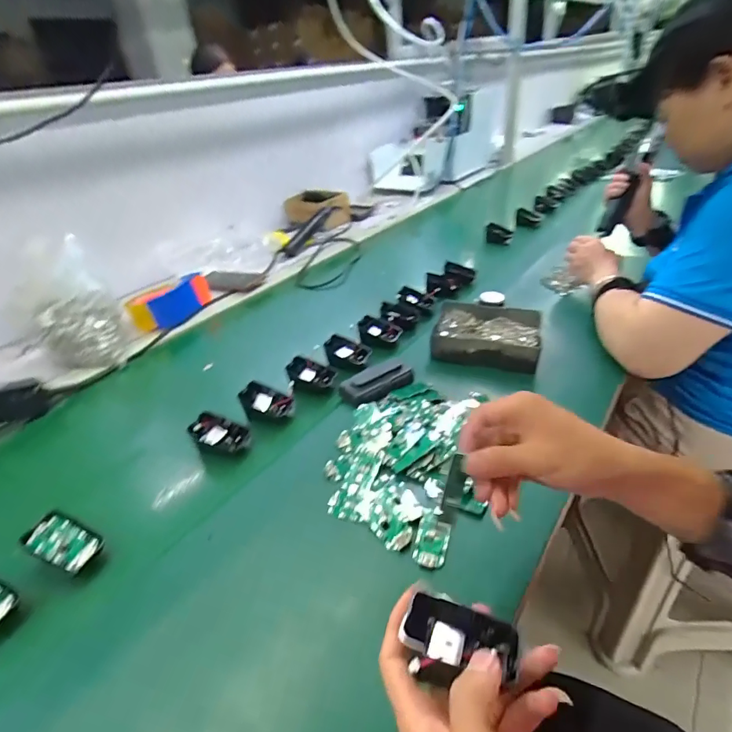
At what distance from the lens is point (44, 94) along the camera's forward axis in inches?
33.56

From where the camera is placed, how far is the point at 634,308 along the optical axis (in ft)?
2.057

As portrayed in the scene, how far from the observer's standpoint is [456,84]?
5.130 ft

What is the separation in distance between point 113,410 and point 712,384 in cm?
94.2

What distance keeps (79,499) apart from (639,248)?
3.629 feet

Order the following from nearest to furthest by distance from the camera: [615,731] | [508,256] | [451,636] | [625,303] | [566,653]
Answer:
[451,636]
[615,731]
[625,303]
[566,653]
[508,256]

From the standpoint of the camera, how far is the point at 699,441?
2.322 feet

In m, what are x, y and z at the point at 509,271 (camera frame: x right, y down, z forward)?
(0.423, -0.276, 1.313)

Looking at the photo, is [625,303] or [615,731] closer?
[615,731]

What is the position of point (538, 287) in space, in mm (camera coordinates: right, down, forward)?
(361, -164, 937)

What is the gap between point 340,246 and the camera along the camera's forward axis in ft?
4.013

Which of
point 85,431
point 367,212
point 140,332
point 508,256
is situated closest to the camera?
point 85,431

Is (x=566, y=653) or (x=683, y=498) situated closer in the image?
(x=683, y=498)

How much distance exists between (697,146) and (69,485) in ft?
3.676

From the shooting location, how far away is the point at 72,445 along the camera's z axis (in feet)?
2.329

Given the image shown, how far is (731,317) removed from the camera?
0.565 metres

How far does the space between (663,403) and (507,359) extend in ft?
0.961

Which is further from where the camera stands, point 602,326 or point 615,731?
point 602,326

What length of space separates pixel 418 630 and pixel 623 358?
51.5cm

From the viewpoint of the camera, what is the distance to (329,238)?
4.142ft

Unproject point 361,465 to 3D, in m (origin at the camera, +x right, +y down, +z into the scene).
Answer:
(-0.006, 0.113, 0.510)

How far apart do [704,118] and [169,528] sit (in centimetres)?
105.2

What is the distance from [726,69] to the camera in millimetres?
600
